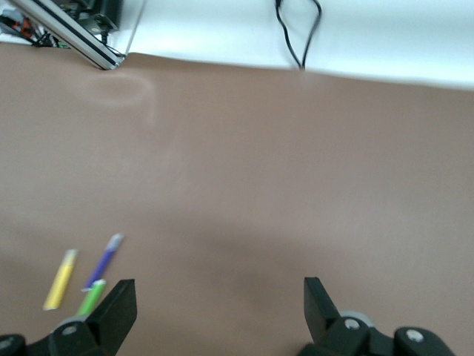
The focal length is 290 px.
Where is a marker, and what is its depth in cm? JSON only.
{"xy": [61, 279], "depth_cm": 61.2}
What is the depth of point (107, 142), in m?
0.661
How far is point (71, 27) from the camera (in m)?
0.610
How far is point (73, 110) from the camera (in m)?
0.713
